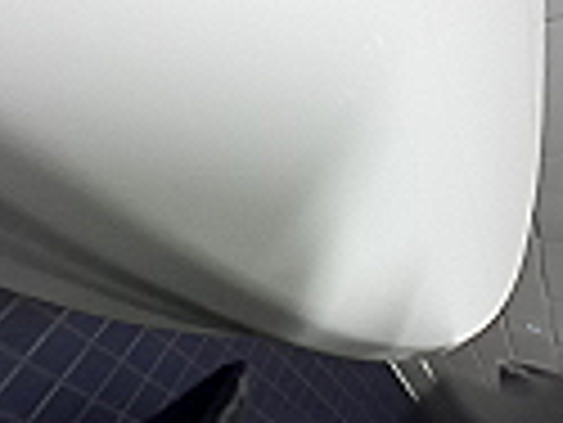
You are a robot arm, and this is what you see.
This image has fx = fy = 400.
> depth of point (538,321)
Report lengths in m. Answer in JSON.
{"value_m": 0.64}
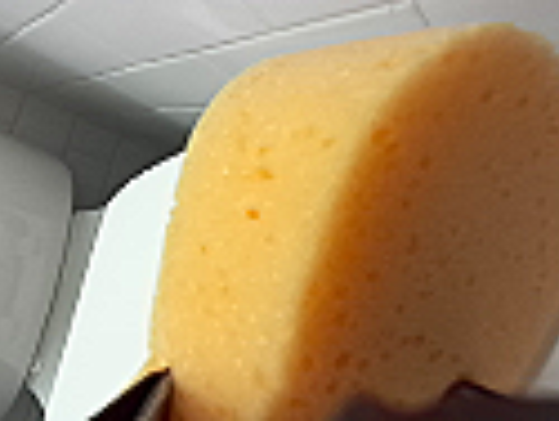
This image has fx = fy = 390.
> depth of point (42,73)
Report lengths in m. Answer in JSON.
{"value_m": 0.43}
